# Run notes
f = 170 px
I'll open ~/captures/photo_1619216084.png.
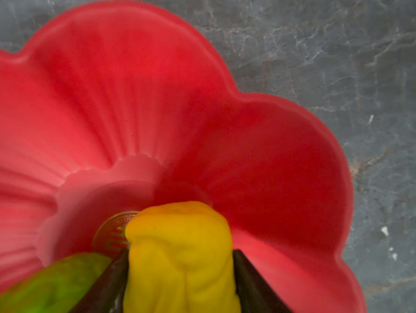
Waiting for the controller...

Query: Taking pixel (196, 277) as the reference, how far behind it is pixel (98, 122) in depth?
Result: Measured from the camera, pixel (98, 122) sits behind pixel (196, 277) by 22 millimetres.
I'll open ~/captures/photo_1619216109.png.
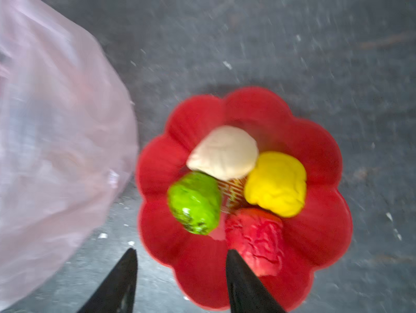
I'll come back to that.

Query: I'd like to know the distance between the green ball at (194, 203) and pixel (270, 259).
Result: distance from the green ball at (194, 203) to pixel (270, 259) is roughly 96 millimetres
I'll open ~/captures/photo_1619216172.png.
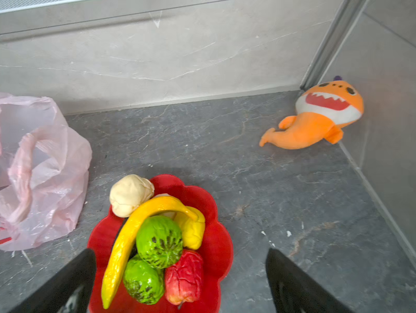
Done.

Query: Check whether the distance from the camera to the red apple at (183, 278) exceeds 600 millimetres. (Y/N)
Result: N
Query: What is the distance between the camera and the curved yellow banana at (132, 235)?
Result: Measured from the camera, the curved yellow banana at (132, 235) is 269 millimetres away.
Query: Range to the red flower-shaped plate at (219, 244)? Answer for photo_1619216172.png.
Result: The red flower-shaped plate at (219, 244) lies at roughly 315 millimetres from the camera.
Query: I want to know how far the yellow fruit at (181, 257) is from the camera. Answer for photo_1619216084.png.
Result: The distance from the camera to the yellow fruit at (181, 257) is 72 millimetres.
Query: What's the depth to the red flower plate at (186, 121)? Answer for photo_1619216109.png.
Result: The red flower plate at (186, 121) is at a depth of 248 millimetres.
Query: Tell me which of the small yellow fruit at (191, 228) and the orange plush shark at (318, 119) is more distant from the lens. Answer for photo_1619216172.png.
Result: When the small yellow fruit at (191, 228) and the orange plush shark at (318, 119) are compared by camera distance, the farther is the orange plush shark.
